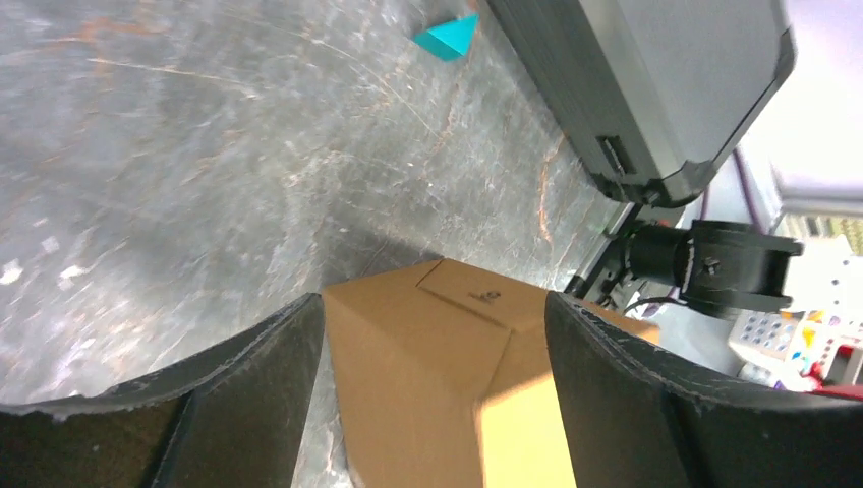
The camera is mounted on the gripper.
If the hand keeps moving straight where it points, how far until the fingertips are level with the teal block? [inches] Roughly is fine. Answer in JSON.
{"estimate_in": 9}
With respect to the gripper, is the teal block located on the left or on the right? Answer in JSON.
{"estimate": "right"}
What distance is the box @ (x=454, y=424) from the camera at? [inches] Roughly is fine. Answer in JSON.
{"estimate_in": 7}
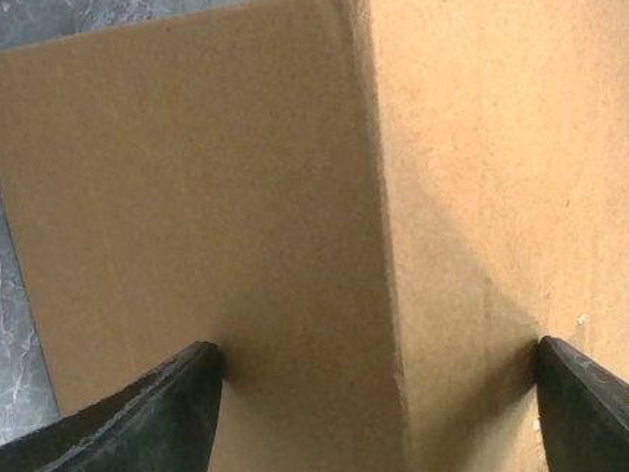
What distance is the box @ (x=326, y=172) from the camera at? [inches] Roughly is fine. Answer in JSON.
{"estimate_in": 4}
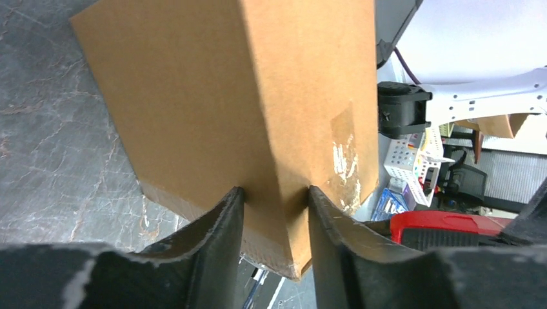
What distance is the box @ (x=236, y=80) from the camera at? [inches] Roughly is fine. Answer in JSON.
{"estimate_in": 4}
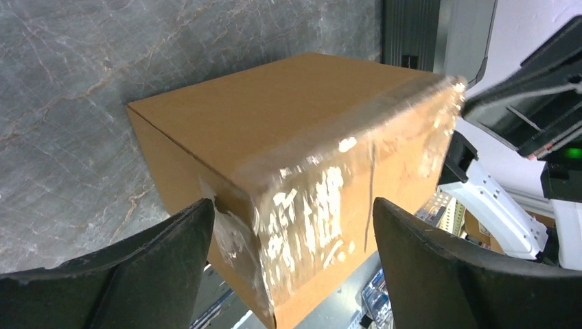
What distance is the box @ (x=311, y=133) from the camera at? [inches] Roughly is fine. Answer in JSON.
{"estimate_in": 6}
